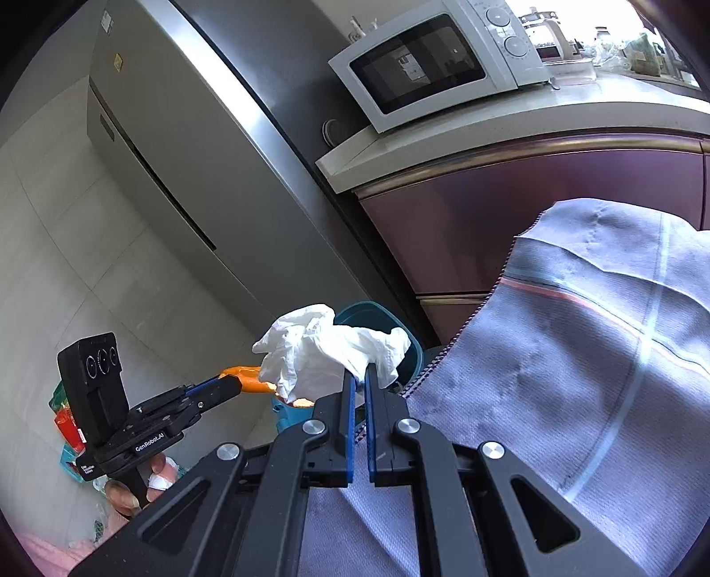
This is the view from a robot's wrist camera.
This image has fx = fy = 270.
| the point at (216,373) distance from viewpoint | 125.4 centimetres |
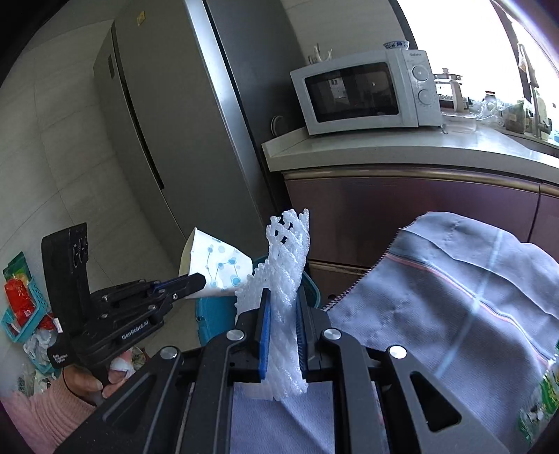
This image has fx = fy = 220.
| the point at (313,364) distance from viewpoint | 6.6 centimetres |
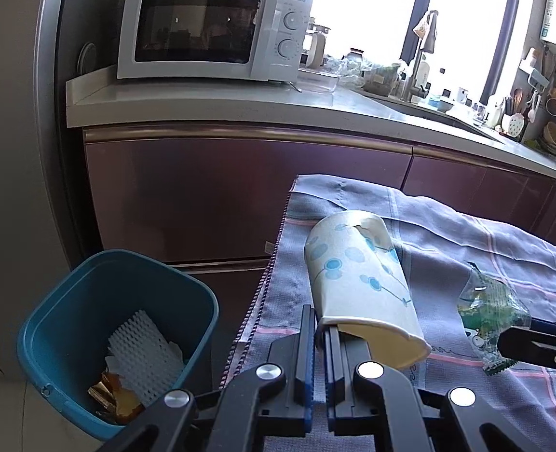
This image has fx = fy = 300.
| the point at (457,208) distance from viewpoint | 81.4 centimetres |
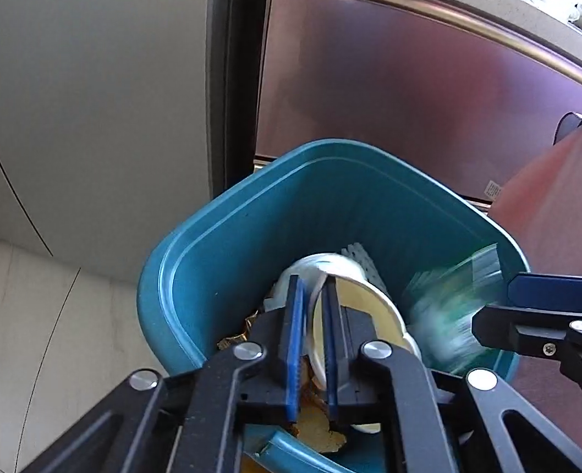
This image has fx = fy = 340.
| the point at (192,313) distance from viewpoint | 20.7 centimetres |
